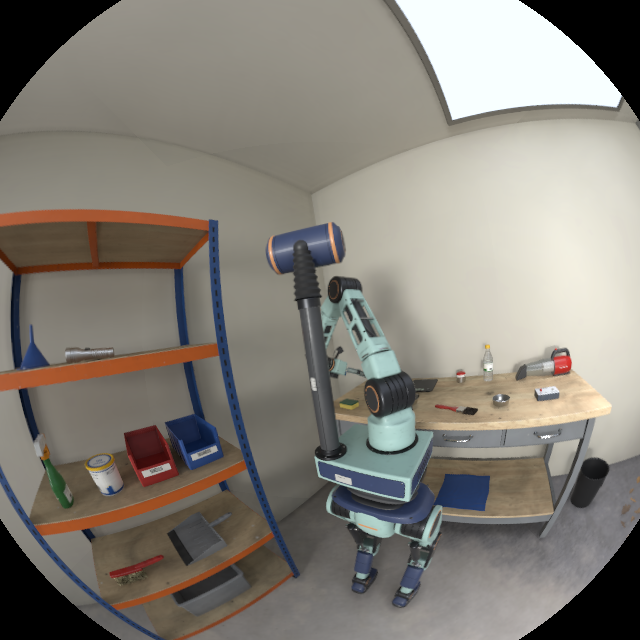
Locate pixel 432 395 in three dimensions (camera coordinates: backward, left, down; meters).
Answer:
(-1.104, -0.623, 0.418)

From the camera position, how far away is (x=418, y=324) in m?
1.455

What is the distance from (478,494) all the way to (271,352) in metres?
1.594

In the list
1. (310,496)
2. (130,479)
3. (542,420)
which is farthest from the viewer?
(310,496)

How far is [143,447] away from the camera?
0.608m

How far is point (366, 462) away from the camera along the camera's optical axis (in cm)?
47.3

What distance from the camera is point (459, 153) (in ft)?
3.555

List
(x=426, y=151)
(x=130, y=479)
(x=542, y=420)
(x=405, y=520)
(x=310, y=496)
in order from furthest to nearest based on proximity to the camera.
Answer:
(x=310, y=496), (x=426, y=151), (x=542, y=420), (x=130, y=479), (x=405, y=520)

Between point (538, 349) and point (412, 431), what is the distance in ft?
3.924

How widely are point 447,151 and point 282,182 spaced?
1.332m

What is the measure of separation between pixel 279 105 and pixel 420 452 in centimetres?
162.8

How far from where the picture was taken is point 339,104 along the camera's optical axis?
87.6cm

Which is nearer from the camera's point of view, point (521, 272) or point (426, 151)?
point (521, 272)

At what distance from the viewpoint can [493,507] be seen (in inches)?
26.31

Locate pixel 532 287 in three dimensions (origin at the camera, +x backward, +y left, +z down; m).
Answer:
(-0.941, -1.293, -0.198)

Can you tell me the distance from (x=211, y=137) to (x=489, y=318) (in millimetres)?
2057

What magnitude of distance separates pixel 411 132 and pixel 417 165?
26.5cm

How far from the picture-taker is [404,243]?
1.460 m

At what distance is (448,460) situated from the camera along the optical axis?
4.133ft

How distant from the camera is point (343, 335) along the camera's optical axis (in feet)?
6.058

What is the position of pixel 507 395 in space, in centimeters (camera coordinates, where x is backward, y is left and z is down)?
(-75.4, -86.4, 34.8)

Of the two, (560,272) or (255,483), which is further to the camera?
(560,272)

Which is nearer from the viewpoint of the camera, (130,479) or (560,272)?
(130,479)
